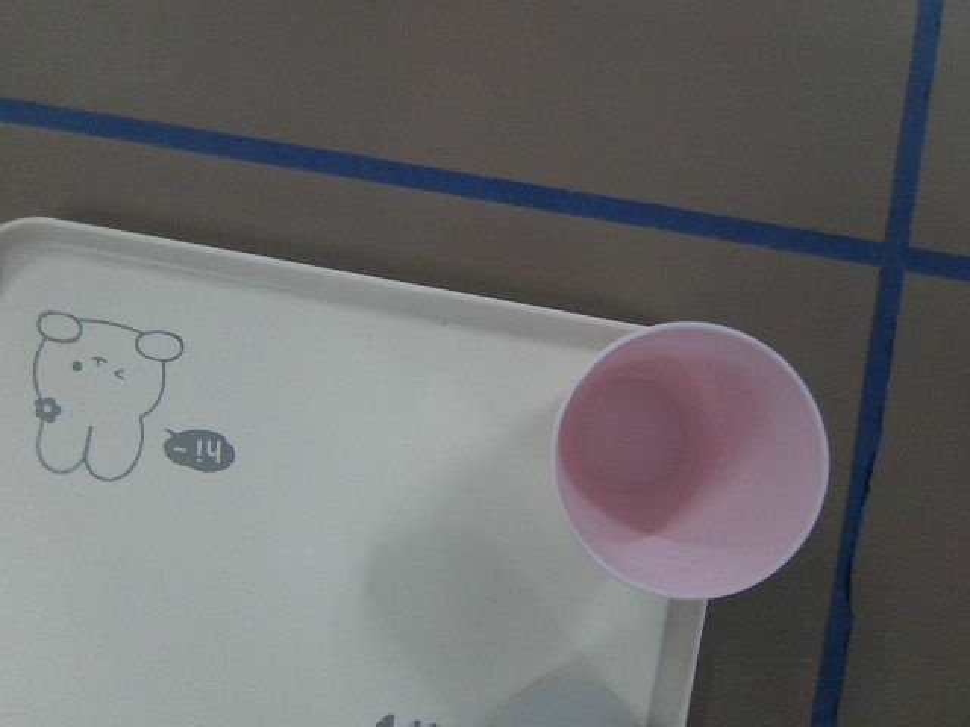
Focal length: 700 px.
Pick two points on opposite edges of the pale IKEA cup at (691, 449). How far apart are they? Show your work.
Real size ≈ 7.6 cm
Edge pixels: (691, 323), (691, 597)
Size in the image = 597 - 323 = 274 px
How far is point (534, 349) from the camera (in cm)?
27.7
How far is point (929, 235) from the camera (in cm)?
28.0
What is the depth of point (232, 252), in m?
0.274
